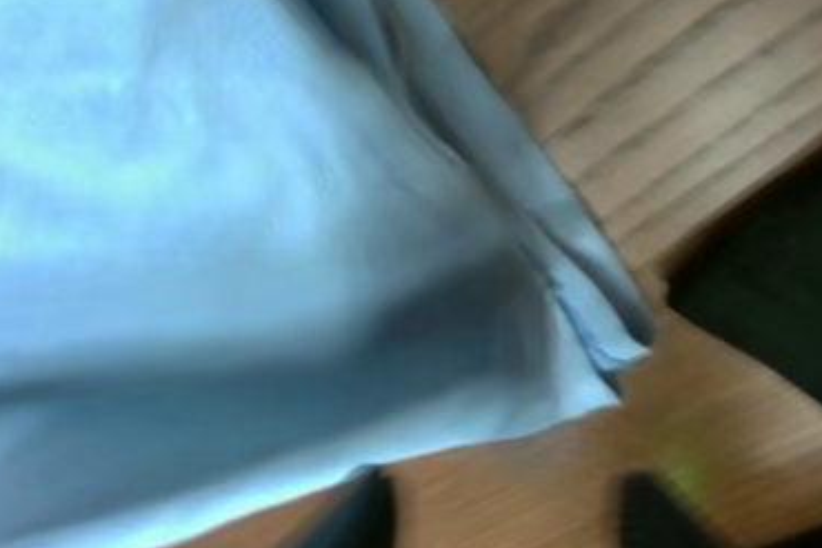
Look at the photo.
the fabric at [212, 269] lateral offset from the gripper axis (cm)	left 7
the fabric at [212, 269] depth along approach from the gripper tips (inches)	3
